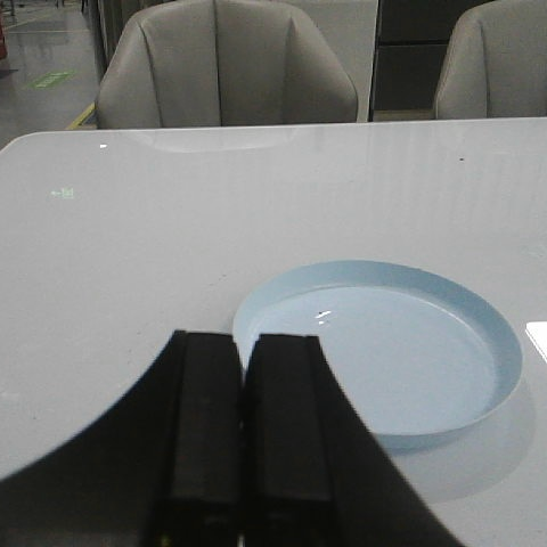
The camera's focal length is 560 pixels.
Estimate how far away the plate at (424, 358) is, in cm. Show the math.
Real span: about 18.3 cm
Edge pixels: (274, 278), (495, 407)
Span in pixels = sqrt((495 - 274)^2 + (407 - 278)^2) = 256 px
Distance from the camera = focal length * real span / span in pixels = 560 * 18.3 / 256 = 40.0 cm
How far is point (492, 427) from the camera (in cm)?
32.2
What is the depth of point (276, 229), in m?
0.557
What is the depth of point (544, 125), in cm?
83.8
